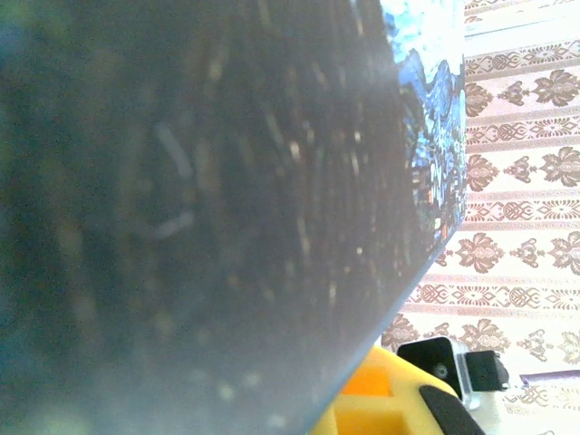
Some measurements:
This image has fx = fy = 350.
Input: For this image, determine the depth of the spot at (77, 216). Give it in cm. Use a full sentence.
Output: From the lens, the spot at (77, 216) is about 3.1 cm away.
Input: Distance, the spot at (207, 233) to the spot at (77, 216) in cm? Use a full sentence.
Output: The 3D distance between the spot at (207, 233) and the spot at (77, 216) comes to 1.3 cm.
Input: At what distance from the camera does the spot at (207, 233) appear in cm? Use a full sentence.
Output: Judging by eye, the spot at (207, 233) is 4.1 cm from the camera.
